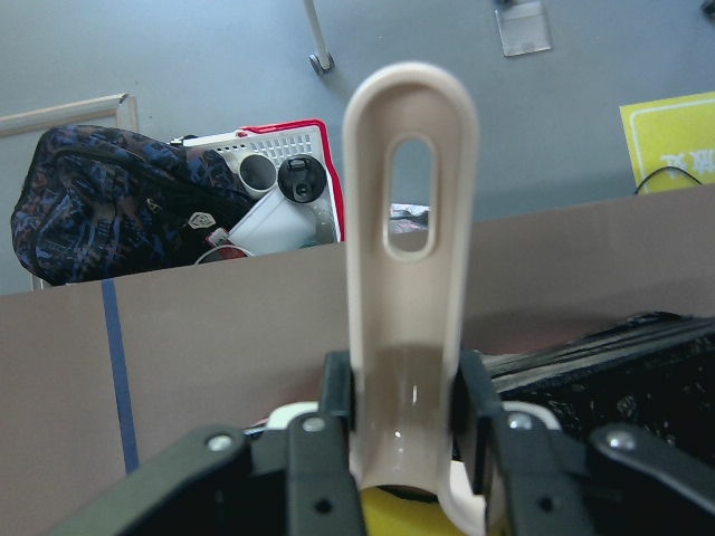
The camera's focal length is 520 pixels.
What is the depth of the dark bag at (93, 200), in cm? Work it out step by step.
Real size: about 42.9 cm
Endpoints: (13, 212), (239, 181)
Size in the image = sqrt((239 - 13)^2 + (212 - 181)^2) = 228 px
Distance from the camera = focal length * real size / size in the image = 520 * 42.9 / 228 = 97.8 cm
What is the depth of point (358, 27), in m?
1.327
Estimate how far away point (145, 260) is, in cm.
104.7
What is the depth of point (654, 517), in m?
0.094
